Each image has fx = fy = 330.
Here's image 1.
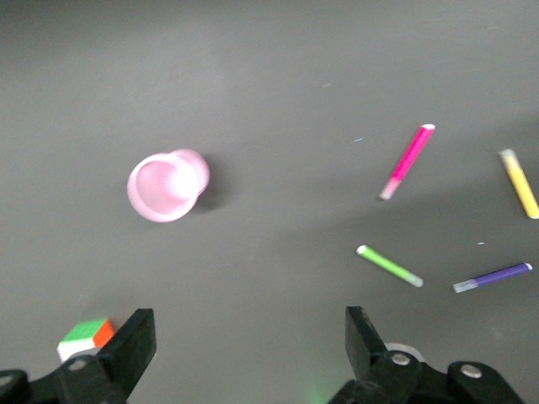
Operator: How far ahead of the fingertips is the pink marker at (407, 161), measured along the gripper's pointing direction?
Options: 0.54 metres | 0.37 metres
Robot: 0.37 metres
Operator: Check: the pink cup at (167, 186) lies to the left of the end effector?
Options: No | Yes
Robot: Yes
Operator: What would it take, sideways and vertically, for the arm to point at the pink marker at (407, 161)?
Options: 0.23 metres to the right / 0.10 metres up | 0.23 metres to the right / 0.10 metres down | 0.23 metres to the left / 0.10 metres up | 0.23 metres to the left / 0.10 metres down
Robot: 0.23 metres to the right / 0.10 metres up
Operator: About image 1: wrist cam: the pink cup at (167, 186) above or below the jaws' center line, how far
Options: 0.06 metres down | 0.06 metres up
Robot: 0.06 metres up
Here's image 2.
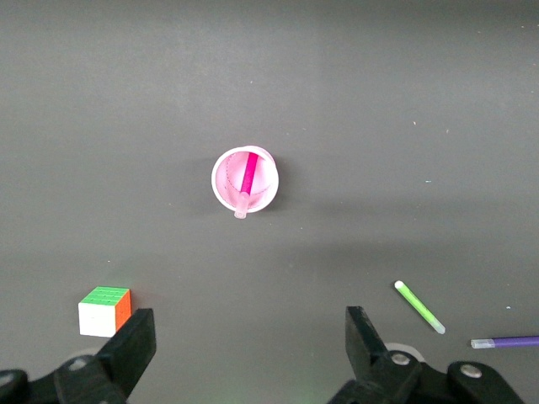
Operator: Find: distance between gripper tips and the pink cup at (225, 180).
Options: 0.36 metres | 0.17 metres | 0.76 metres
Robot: 0.36 metres
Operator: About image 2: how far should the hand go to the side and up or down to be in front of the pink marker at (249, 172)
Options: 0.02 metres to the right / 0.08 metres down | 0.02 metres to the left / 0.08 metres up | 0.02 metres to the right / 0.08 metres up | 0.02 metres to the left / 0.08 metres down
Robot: 0.02 metres to the left / 0.08 metres up
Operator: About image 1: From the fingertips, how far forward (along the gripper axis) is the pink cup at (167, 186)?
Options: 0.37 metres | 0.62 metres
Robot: 0.37 metres
